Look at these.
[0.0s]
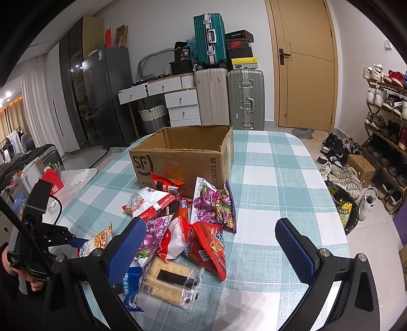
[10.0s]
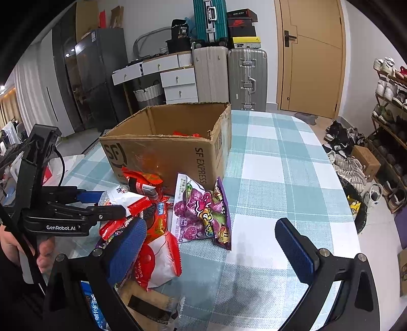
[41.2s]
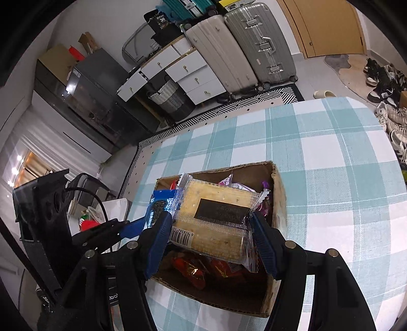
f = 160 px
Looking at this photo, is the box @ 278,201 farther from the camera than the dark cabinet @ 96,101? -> no
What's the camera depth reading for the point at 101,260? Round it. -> 6 centimetres
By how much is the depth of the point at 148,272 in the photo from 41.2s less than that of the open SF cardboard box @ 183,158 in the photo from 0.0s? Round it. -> 20 centimetres
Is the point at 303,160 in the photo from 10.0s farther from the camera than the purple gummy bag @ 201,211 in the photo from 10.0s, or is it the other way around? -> the point at 303,160 in the photo from 10.0s
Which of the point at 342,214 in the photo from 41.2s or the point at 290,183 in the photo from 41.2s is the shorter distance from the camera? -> the point at 342,214 in the photo from 41.2s
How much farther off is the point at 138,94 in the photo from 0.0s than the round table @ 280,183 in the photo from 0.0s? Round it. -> 111 centimetres
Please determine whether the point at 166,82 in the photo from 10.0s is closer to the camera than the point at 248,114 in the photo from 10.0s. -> no
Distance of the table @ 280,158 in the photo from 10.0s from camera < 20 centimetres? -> no
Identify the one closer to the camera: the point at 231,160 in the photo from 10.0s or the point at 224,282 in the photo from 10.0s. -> the point at 224,282 in the photo from 10.0s
